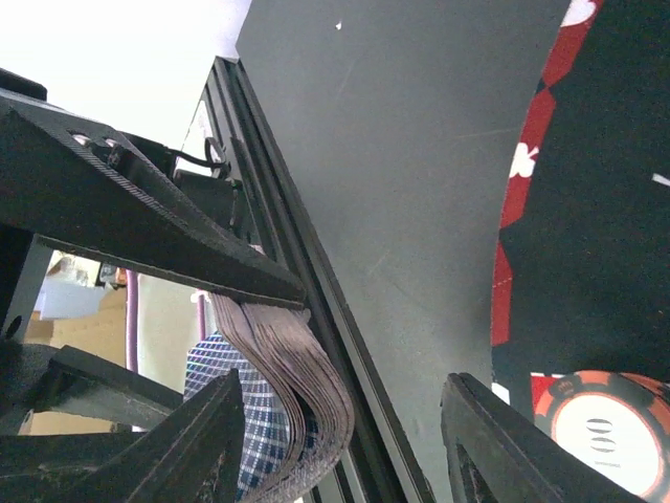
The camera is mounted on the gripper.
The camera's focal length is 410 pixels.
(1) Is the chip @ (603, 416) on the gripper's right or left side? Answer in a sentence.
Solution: The lateral correction needed for the chip @ (603, 416) is to the right.
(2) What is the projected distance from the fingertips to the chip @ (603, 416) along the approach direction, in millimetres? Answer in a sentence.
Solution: For the fingertips to be even with the chip @ (603, 416), the arm must advance 14 millimetres.
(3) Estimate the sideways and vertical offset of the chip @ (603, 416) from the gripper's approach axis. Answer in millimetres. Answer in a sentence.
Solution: It's 75 millimetres right and 21 millimetres down in the gripper's frame.
